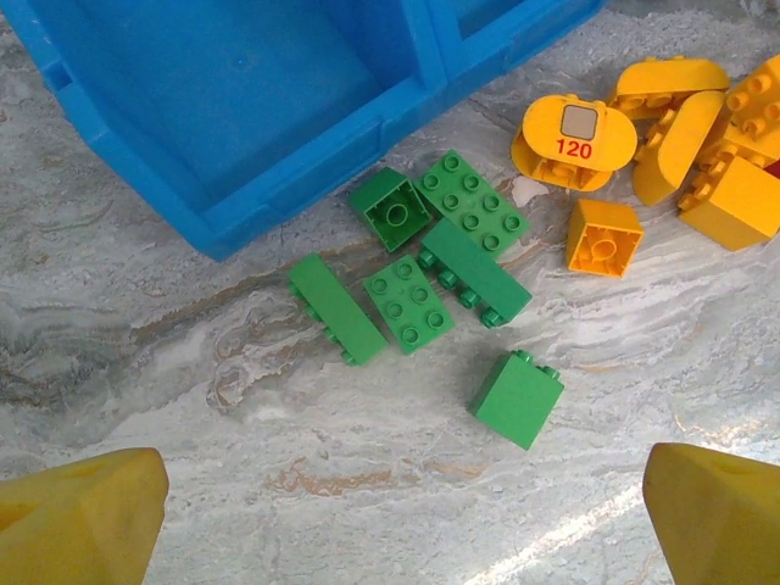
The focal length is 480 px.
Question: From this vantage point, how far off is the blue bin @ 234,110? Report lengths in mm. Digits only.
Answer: 299

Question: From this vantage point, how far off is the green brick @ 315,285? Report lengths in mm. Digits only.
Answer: 253

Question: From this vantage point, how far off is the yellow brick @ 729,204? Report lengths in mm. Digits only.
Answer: 255

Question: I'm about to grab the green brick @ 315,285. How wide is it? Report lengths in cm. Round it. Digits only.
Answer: 2

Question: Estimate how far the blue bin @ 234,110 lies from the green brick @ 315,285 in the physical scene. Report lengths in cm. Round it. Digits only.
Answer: 13

